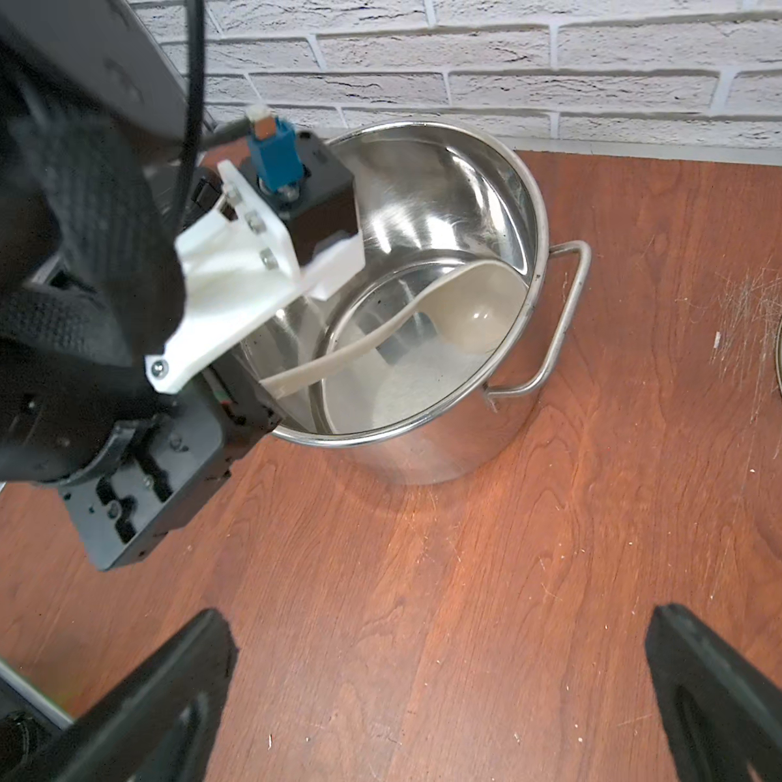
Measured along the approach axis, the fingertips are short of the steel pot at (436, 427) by 0.171 m.
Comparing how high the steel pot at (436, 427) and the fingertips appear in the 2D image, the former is higher.
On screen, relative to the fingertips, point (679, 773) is lower.
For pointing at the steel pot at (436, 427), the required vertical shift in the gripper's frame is down.
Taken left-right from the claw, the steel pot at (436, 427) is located 0.007 m to the left.
